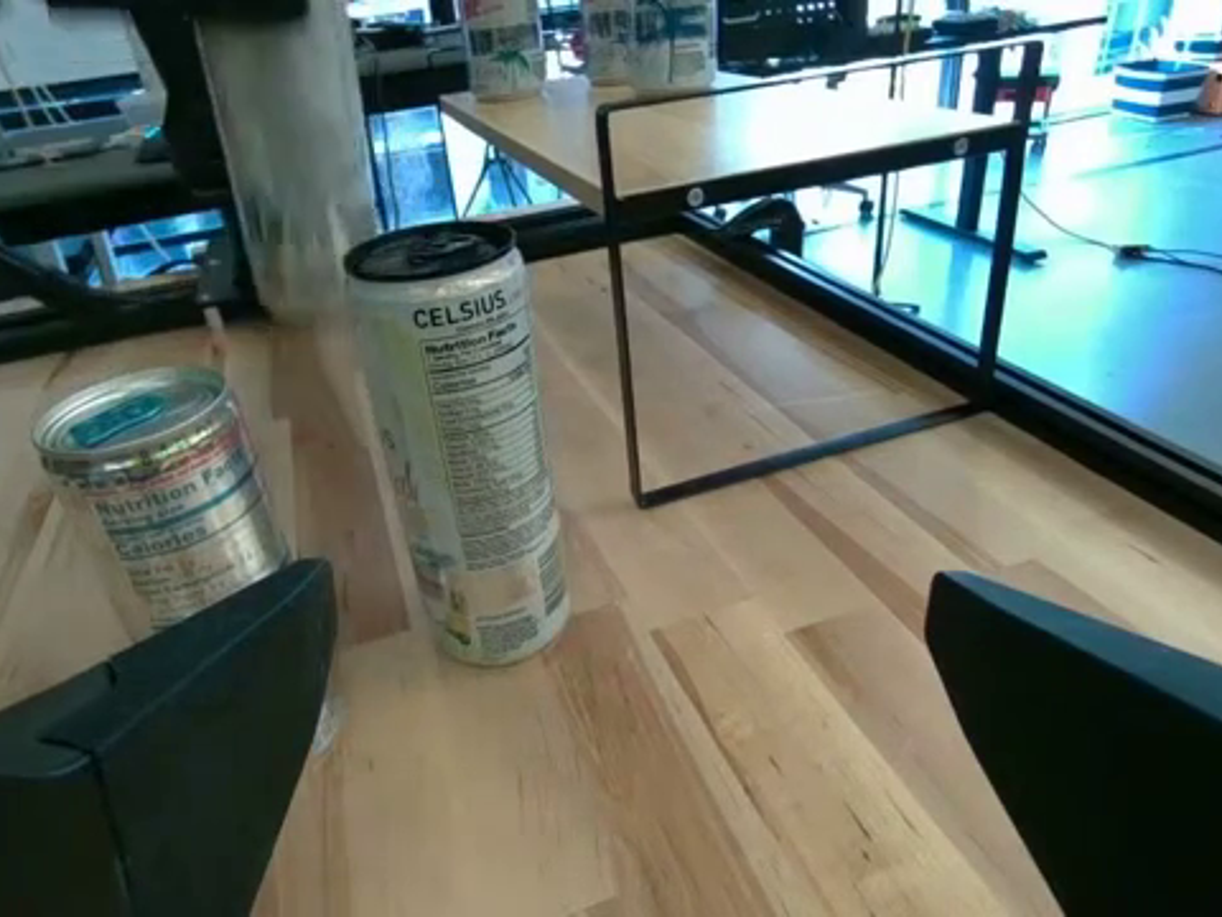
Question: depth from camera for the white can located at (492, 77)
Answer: Roughly 59.0 cm.

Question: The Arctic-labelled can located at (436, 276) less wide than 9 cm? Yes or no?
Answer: yes

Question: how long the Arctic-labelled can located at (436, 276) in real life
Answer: Roughly 15.8 cm.

